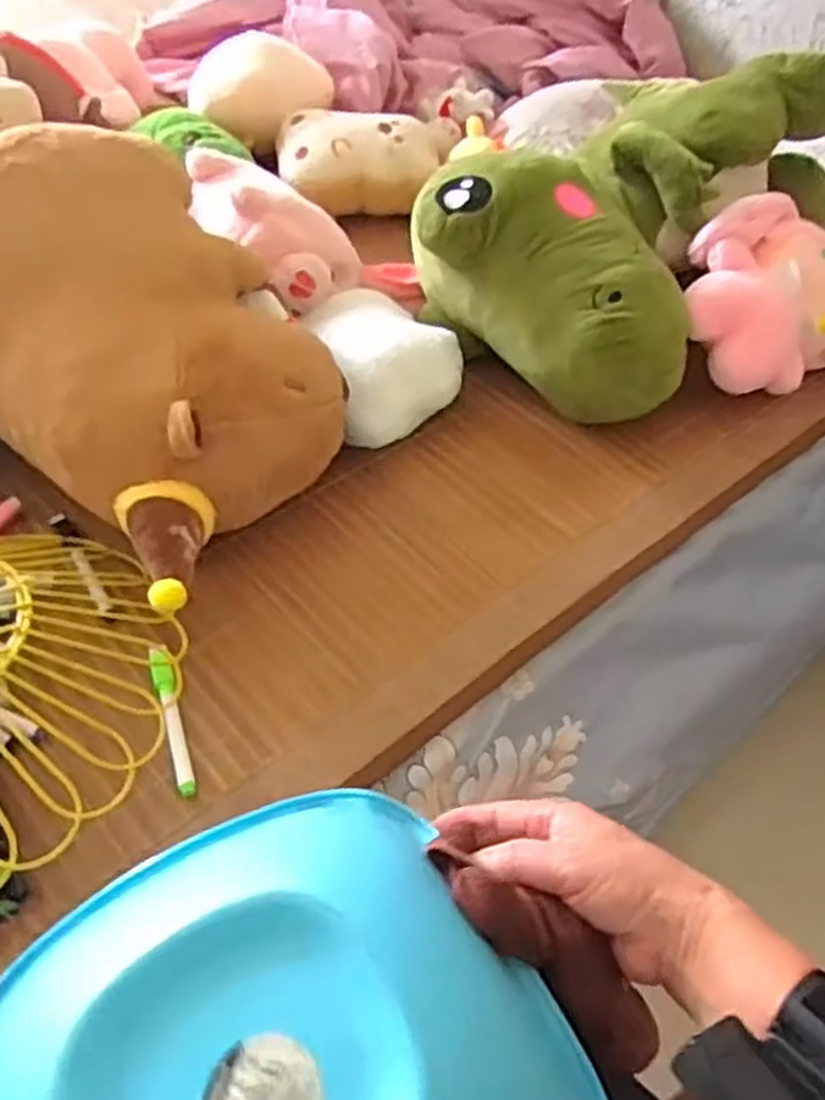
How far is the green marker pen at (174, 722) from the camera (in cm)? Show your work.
Opposite edges: (157, 646), (191, 798)
True span across the line of sight ≈ 10.0 cm
Span in the image = √((191 − 157)² + (798 − 646)²) = 156 px
Focal length ≈ 870 px
Distance = focal length × true span ÷ span in the image = 870 × 10.0 ÷ 156 = 55.8 cm
